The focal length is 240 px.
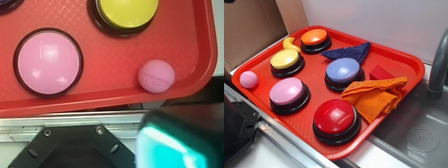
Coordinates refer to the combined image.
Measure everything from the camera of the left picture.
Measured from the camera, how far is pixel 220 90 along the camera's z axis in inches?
15.03

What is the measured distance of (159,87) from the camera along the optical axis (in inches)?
12.13

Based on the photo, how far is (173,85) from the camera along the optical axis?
338 mm

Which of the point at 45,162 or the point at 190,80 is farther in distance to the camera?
the point at 190,80

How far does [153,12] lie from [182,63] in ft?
0.290

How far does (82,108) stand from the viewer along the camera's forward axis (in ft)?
0.984

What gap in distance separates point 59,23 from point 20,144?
0.536 ft

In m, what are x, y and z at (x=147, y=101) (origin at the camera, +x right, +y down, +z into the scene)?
(0.045, 0.022, 0.321)

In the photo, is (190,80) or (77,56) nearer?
(77,56)

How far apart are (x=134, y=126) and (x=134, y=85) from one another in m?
0.053

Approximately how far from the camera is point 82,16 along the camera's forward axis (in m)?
0.301

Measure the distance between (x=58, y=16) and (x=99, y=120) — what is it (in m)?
0.143

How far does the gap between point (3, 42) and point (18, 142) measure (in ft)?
0.424

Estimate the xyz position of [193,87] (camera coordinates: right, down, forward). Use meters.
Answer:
(0.107, 0.005, 0.338)

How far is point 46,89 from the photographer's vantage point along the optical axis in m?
0.268

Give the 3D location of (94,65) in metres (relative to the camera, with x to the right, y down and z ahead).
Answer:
(-0.022, -0.024, 0.310)

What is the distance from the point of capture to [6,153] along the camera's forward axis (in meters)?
0.283

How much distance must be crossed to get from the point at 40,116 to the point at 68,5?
0.482 ft

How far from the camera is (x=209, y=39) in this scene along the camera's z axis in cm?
33.8

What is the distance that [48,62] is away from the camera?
262 mm
